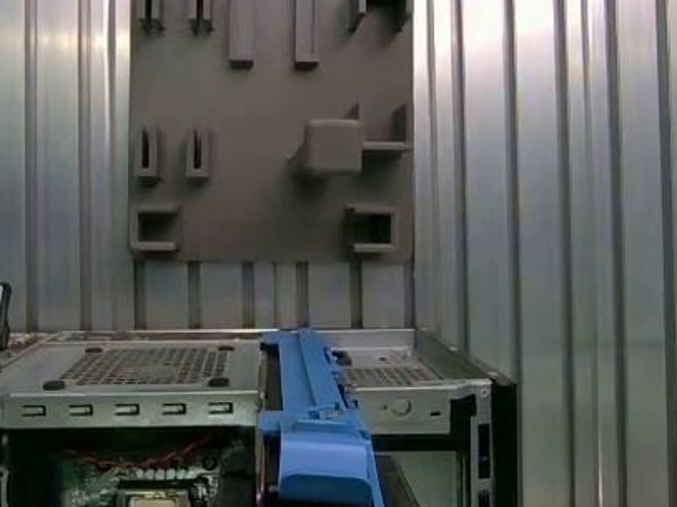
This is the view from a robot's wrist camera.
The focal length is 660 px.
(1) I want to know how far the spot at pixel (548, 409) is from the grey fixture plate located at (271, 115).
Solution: 302 mm
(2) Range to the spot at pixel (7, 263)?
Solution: 459 mm
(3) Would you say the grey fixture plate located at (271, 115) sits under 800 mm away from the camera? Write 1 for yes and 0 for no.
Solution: 1
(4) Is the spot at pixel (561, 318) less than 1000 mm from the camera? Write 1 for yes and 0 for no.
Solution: 1
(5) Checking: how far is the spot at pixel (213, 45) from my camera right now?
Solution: 460 mm
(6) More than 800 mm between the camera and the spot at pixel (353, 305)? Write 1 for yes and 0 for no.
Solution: 0
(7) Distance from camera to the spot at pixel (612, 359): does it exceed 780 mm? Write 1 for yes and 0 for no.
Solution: 0
